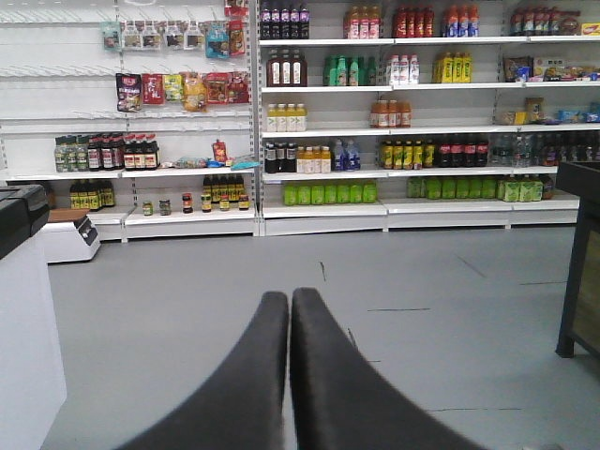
Question: Estimate how far from the lens the shelves seen at (322, 210) is. Answer in meters. Answer in a sentence.
Answer: The distance between the lens and the shelves seen at (322, 210) is 3.33 metres.

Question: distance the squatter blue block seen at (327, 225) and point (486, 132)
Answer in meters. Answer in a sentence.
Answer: The camera can't see the squatter blue block from here.

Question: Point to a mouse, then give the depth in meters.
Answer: I can't spot any mouse.

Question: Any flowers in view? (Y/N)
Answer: N

